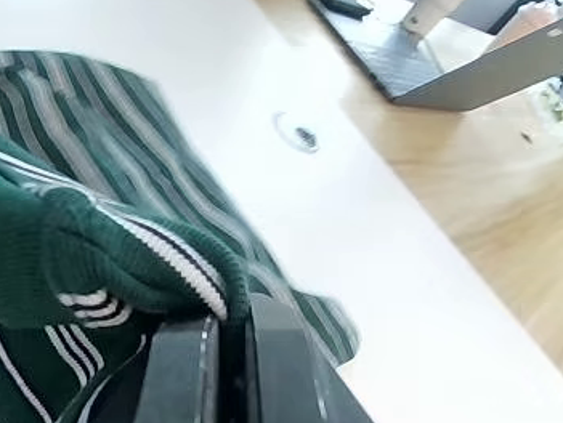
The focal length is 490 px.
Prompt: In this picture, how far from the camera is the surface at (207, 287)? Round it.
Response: approximately 8 centimetres

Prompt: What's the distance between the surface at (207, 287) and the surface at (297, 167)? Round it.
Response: approximately 39 centimetres

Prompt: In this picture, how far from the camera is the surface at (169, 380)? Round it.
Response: approximately 6 centimetres

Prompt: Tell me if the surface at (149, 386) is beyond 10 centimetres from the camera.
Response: no

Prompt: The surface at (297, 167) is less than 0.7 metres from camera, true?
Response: yes

